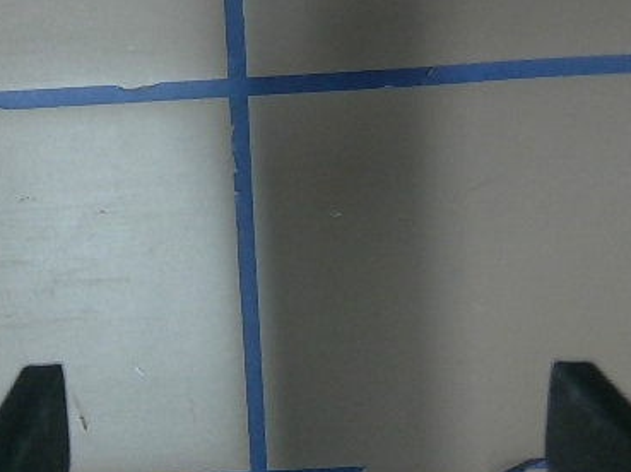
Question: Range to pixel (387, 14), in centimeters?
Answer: 40.5 cm

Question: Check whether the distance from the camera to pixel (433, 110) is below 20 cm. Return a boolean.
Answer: false

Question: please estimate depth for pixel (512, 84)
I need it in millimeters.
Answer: 422 mm

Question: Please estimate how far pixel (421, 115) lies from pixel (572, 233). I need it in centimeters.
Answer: 10.8 cm

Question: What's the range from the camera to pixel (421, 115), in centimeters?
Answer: 42.3 cm

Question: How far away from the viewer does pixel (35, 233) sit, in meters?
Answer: 0.426 m

